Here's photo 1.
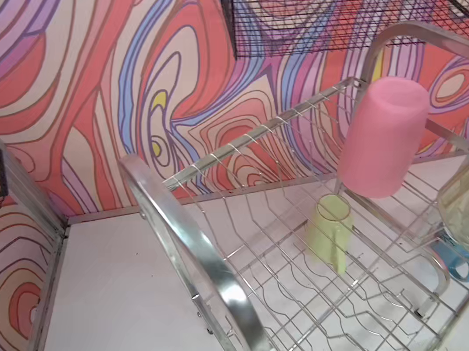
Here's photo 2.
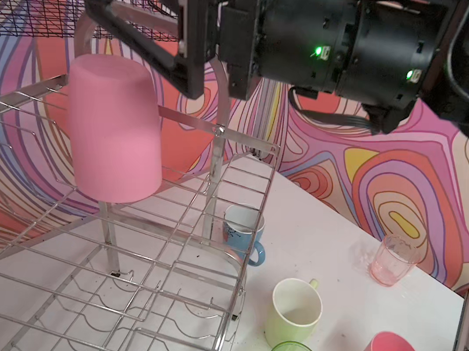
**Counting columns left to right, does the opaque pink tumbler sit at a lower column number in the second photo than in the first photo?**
yes

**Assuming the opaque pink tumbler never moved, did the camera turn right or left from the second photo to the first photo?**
left

